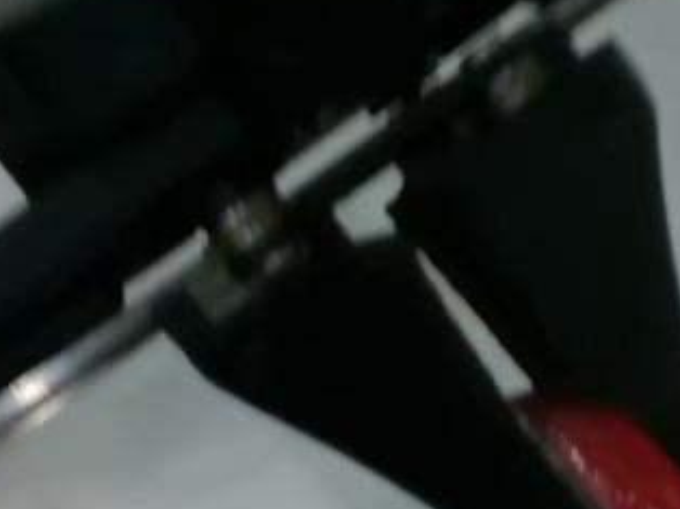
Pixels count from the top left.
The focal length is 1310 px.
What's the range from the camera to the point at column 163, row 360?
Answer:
38.8 cm
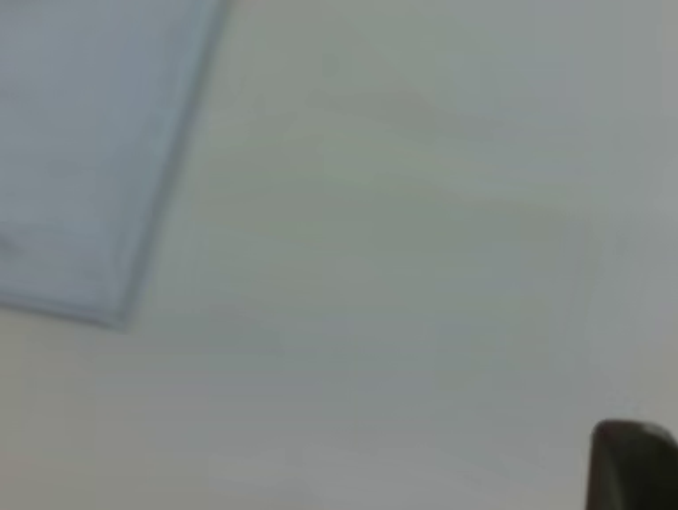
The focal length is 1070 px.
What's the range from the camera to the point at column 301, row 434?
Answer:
49.4 cm
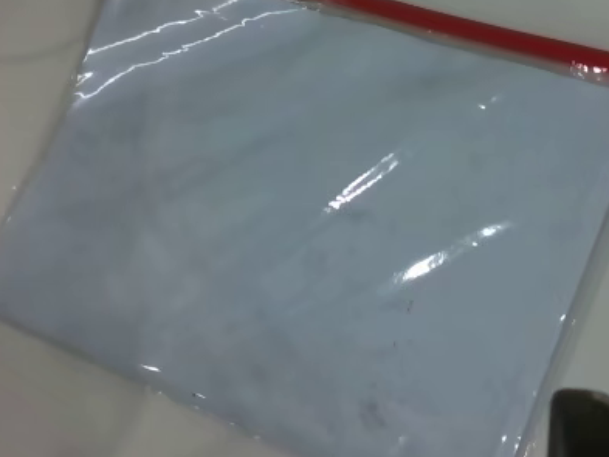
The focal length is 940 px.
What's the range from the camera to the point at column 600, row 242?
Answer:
42.3 cm
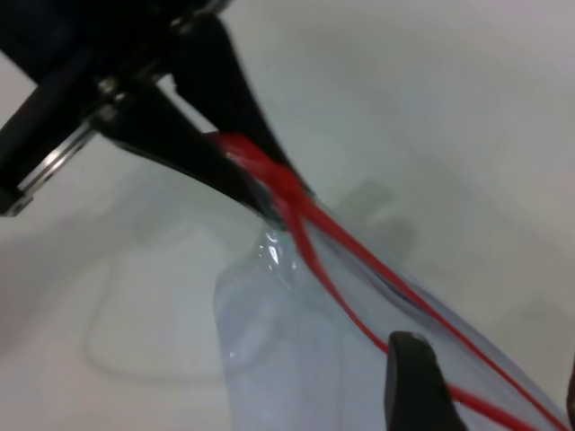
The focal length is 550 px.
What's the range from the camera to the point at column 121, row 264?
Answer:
40.5 cm
